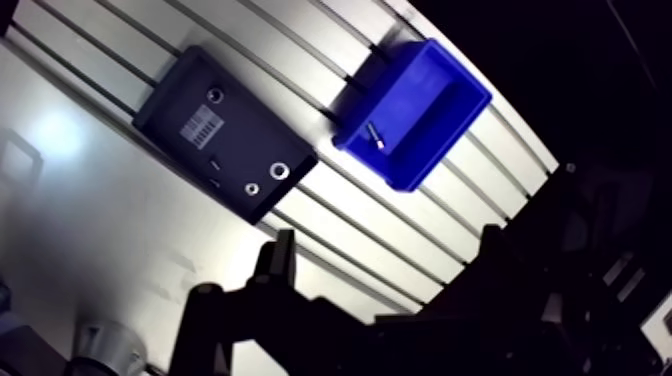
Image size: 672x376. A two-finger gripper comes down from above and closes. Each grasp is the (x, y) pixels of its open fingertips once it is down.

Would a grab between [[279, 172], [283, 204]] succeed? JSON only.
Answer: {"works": false, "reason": "off_balance"}

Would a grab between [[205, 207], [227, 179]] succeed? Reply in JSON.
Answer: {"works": false, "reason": "slips"}

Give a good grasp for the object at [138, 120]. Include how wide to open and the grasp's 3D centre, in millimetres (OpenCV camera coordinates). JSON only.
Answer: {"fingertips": [[184, 181], [199, 164]], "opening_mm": 32, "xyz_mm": [-170, -25, 483]}

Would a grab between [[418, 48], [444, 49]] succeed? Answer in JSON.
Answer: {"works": false, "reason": "finger_hits_object"}

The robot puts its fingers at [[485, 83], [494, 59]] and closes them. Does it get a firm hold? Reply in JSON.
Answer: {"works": false, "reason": "finger_hits_object"}

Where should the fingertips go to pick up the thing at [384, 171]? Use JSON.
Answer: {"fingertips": [[369, 82], [391, 98]]}

